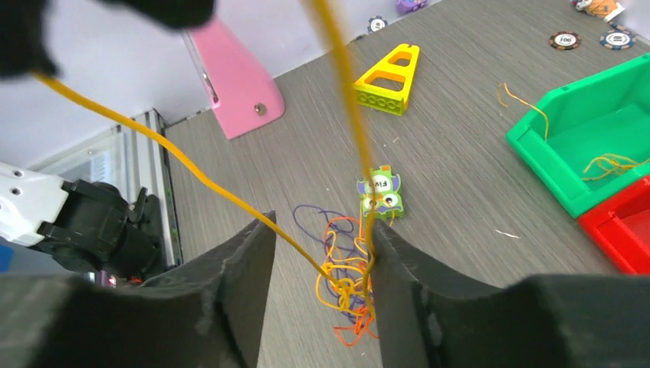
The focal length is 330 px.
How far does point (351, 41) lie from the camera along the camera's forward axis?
0.604 m

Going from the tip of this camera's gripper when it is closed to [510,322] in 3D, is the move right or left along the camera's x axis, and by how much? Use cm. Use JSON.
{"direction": "right", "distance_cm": 2.6}

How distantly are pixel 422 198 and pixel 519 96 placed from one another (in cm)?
20.9

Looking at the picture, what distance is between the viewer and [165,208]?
19.19 inches

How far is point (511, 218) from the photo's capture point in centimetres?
37.3

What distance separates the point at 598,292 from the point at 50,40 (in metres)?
0.672

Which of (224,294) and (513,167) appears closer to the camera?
(224,294)

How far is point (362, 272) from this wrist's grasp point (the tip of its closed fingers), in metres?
0.246

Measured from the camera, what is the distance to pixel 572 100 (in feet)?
1.187

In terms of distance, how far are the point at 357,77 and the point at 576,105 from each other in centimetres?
30.7

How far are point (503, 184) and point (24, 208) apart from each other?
0.501 meters

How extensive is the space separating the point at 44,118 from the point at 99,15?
0.710ft

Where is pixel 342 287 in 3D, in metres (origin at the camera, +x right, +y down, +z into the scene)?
(0.017, 0.114, 0.367)

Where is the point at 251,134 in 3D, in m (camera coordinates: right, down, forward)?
(-0.124, -0.082, 0.539)

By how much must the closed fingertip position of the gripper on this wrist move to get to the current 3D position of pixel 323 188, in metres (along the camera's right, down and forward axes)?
(-0.002, -0.012, 0.302)

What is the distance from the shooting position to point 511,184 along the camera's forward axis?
39.3 centimetres

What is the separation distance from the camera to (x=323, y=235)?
416mm

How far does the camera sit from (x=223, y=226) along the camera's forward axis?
1.498ft

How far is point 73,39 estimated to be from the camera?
498 mm

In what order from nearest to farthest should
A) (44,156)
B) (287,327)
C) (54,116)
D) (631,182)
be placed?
(631,182) → (287,327) → (54,116) → (44,156)

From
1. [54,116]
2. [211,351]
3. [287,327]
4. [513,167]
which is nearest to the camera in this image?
[211,351]

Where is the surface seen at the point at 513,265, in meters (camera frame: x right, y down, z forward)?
(0.196, 0.085, 0.347)

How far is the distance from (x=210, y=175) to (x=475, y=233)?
0.382 metres

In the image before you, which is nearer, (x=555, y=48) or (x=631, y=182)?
(x=631, y=182)

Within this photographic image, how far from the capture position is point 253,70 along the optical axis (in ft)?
1.572

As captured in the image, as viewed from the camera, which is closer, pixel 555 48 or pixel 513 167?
pixel 513 167

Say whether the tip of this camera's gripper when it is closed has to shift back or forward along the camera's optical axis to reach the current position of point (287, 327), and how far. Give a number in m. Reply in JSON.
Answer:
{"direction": "forward", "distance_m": 0.217}
